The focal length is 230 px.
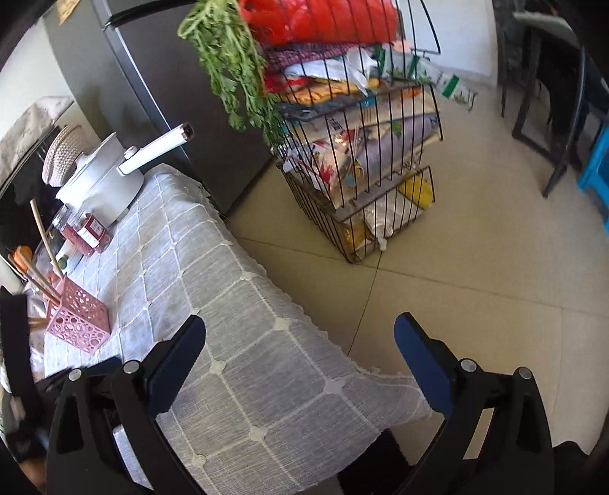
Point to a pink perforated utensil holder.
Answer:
(78, 324)

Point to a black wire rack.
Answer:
(365,164)

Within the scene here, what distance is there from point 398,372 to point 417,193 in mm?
412

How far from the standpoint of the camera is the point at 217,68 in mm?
229

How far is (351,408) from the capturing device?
0.469ft

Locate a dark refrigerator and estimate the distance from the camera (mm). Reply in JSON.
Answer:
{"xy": [164, 88], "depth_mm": 439}

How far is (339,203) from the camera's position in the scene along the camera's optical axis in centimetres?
39.6

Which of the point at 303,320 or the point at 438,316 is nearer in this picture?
the point at 303,320

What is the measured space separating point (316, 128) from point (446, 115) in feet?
3.58

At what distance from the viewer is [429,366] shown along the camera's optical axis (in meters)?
0.07

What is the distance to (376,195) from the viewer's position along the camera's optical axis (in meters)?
0.41

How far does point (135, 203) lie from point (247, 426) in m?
0.56

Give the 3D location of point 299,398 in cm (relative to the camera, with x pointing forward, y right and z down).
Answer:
(15.7, 0.0, 11.4)

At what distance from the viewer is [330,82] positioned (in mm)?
265

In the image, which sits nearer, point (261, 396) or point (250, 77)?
point (261, 396)

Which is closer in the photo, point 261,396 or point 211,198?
point 261,396

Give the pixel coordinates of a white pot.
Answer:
(101, 179)

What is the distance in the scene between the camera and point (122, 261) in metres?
0.35

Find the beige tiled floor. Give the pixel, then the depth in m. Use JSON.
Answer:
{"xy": [476, 267], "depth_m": 0.480}

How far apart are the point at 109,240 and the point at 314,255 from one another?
0.54m

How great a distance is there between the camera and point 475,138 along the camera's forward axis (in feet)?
2.50

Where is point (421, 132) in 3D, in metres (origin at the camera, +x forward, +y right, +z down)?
(0.355, 0.228, -0.224)

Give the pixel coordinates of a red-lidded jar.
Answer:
(86, 232)
